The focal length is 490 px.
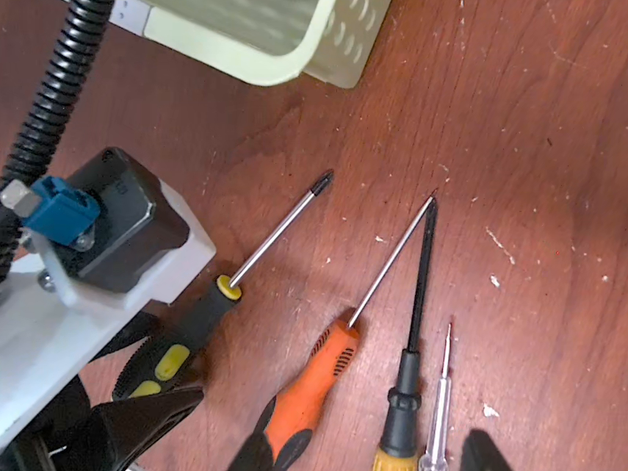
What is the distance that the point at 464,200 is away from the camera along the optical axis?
0.226 meters

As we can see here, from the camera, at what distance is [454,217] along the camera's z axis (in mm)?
229

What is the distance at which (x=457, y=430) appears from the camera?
0.779ft

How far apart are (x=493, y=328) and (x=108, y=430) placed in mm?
170

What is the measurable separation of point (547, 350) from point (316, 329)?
0.111m

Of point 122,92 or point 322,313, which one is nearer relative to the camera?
point 322,313

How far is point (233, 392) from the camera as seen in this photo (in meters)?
0.279

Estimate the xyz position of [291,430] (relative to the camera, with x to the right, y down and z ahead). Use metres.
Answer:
(-0.009, 0.083, 0.242)

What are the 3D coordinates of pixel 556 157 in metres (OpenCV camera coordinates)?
(0.109, -0.033, 0.210)

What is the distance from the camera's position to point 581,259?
0.688 feet

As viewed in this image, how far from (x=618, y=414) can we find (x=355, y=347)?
11.9cm

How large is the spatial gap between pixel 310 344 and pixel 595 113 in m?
0.171

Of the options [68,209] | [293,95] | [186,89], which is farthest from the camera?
[186,89]

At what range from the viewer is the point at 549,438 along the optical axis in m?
0.222

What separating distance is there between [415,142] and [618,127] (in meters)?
0.090

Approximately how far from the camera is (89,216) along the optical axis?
0.168 metres

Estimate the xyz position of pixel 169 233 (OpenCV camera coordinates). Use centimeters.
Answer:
(-4.7, -0.2, 17.4)

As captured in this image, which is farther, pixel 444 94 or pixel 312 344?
pixel 312 344

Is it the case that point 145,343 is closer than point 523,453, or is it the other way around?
point 523,453

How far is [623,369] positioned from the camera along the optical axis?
208mm

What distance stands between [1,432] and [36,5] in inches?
9.38

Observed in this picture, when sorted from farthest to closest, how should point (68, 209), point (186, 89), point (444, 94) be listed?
point (186, 89) → point (444, 94) → point (68, 209)

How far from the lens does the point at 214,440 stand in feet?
0.937
